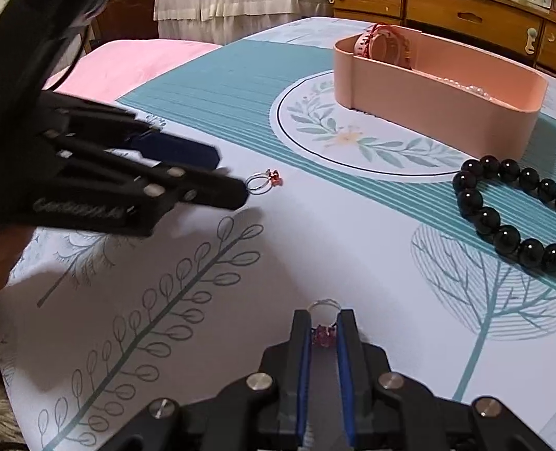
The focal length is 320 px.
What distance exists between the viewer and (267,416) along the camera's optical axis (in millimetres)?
70

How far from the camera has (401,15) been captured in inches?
36.30

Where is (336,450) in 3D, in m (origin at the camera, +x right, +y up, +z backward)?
(0.019, -0.083, -0.094)

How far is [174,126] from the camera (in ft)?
0.897

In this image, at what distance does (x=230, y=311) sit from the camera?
142 millimetres

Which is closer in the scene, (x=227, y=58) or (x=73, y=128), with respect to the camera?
(x=73, y=128)

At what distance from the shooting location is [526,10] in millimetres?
573

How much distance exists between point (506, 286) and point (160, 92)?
394 mm

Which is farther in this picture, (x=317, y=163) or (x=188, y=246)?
(x=317, y=163)

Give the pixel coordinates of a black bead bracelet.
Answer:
[521,210]

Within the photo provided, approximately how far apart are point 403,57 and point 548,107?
7.04 inches

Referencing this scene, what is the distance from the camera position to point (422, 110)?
202 mm

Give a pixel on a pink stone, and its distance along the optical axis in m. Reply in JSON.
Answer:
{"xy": [324, 324], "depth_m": 0.130}

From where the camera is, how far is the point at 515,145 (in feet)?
0.551

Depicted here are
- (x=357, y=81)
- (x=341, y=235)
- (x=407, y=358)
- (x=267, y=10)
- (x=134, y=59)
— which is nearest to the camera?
(x=407, y=358)

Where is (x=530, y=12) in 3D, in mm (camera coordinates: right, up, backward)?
(725, 671, -563)

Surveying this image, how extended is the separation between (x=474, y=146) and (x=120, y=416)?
10.34 inches

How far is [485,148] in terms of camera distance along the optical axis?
180 mm

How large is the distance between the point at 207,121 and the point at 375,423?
0.858ft

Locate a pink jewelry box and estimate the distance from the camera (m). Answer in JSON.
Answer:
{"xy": [441, 96], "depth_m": 0.183}
